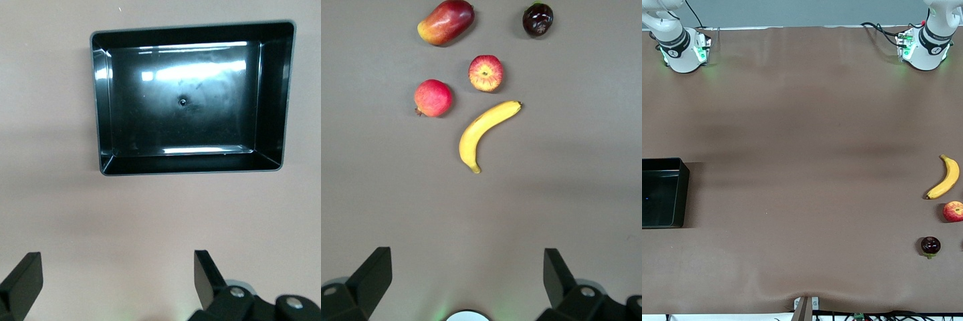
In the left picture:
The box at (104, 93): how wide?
Somewhere near 13.2 inches.

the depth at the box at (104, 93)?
Estimated at 20.1 inches.

